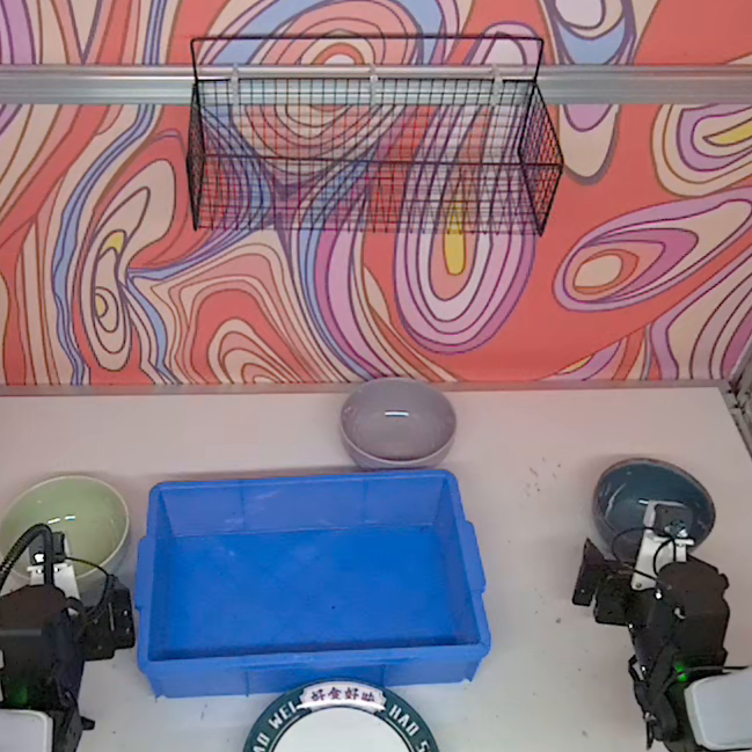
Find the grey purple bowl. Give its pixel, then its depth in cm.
(401, 422), 115.8 cm
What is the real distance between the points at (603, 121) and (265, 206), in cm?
41.3
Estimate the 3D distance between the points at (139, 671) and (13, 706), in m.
0.15
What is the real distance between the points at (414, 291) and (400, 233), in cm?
9.1
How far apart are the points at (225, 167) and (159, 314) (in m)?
0.24
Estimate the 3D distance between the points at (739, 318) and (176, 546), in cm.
85.6
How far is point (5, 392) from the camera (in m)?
1.27
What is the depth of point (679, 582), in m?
0.77
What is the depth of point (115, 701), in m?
0.94
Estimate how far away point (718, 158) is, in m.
1.03
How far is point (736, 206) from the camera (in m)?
1.07
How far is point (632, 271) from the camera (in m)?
1.16
